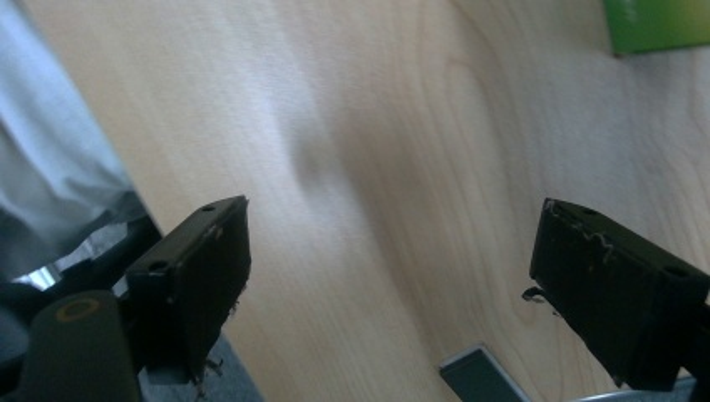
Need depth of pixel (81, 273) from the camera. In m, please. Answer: 0.28
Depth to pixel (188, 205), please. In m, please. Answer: 0.14
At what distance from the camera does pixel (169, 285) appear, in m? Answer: 0.06
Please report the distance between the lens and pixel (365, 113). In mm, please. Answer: 125
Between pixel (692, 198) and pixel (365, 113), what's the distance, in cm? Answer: 12
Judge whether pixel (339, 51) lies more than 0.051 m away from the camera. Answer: yes
